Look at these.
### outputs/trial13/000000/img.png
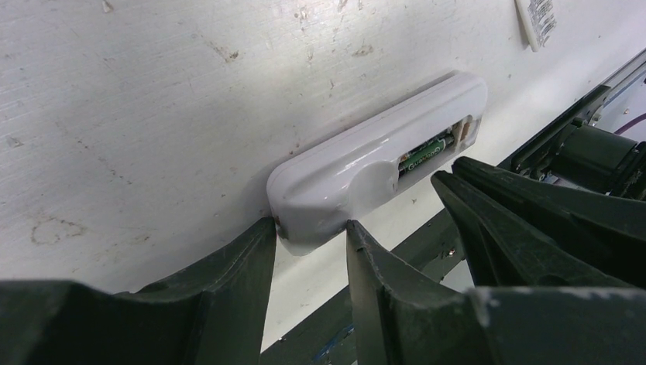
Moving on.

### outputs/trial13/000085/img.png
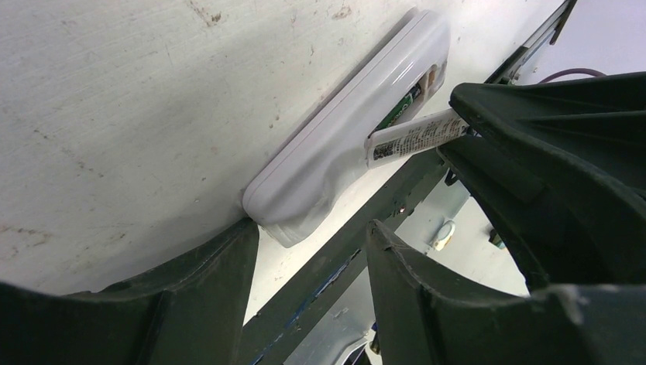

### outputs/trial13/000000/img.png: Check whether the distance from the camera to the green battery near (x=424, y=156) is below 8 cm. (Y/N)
N

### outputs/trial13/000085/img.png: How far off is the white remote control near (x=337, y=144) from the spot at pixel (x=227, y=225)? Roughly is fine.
6 cm

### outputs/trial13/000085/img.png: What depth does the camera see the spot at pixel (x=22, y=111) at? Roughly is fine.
7 cm

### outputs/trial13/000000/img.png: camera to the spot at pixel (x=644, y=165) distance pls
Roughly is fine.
30 cm

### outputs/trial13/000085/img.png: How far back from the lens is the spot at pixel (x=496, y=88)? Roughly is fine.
15 cm

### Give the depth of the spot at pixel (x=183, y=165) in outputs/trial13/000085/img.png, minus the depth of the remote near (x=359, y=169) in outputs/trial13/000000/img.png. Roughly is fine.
-3 cm

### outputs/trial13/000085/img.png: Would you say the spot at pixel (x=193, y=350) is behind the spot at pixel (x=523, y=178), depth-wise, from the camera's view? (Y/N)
N

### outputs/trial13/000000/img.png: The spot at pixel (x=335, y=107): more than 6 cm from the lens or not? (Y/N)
Y

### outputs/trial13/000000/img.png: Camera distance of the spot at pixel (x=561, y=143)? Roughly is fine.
35 cm

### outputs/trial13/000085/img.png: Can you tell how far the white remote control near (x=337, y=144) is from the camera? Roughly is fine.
14 cm

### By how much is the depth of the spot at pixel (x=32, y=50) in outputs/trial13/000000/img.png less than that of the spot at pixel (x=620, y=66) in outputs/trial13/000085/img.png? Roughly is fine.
47 cm

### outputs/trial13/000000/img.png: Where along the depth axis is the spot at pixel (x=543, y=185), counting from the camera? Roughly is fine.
13 cm

